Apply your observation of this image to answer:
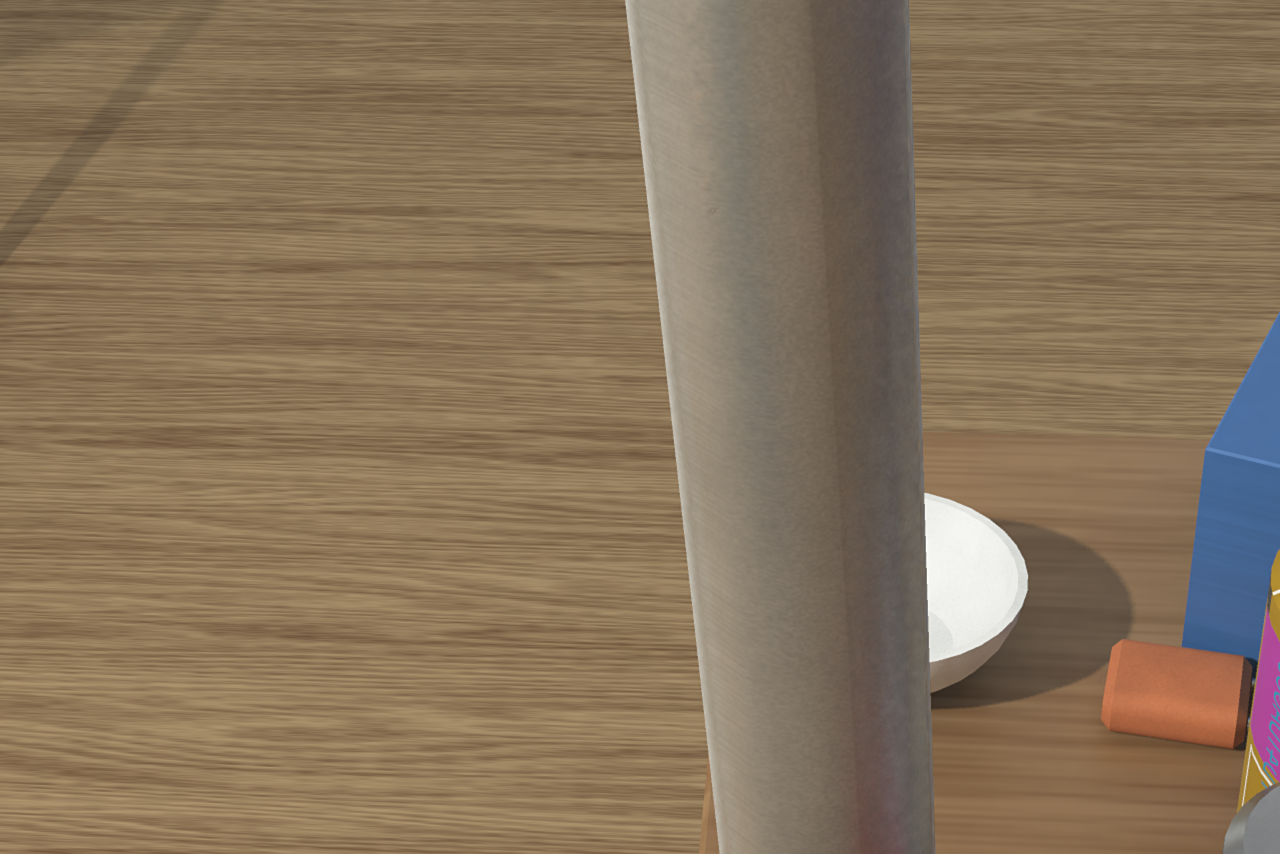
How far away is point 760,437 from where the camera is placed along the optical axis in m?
0.440

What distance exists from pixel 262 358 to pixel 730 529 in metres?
1.830

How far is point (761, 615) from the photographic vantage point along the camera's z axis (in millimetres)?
468

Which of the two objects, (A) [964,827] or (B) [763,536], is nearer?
(B) [763,536]

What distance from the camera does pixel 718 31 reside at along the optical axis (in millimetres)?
391

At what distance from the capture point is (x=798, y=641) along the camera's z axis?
0.470 metres

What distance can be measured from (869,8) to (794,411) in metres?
0.075

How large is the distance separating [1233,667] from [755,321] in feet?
1.367

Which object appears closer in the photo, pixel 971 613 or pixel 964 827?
pixel 964 827

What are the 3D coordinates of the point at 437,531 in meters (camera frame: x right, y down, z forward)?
(-0.160, 0.083, 2.037)

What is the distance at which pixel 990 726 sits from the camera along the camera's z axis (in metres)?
0.800

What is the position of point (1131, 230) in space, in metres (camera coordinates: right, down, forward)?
(0.457, -0.183, 2.395)

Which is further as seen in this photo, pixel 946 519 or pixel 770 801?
pixel 946 519

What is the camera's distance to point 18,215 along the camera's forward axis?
97.37 inches

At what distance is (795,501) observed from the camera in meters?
0.448

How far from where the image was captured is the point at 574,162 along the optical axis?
2531mm

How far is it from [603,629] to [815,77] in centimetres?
155.0
